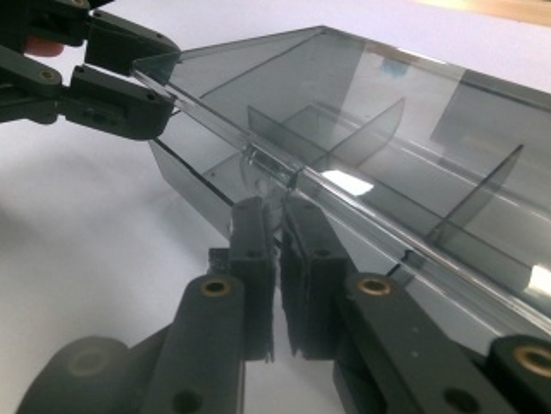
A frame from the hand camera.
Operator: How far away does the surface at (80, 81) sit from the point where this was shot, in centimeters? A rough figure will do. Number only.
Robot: 13
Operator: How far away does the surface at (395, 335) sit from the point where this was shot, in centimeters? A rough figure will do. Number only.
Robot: 6
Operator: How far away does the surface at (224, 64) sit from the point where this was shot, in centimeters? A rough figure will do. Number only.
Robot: 19
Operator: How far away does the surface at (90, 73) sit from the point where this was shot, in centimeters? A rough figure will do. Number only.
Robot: 13
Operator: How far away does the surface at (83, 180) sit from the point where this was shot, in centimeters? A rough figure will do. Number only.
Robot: 22
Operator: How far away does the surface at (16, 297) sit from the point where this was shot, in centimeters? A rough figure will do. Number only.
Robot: 17
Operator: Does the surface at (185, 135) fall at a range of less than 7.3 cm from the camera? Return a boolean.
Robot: False
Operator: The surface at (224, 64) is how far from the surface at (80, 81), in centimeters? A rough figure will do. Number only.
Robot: 8
